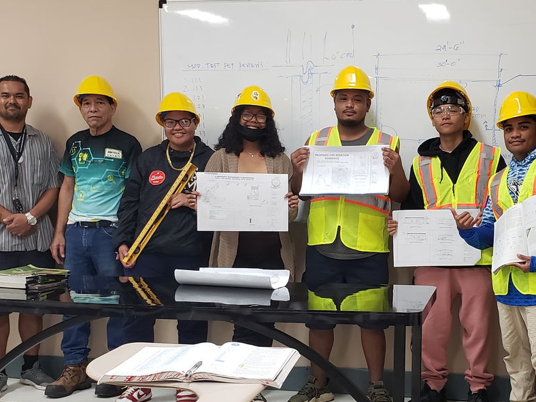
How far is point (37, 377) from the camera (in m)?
4.724
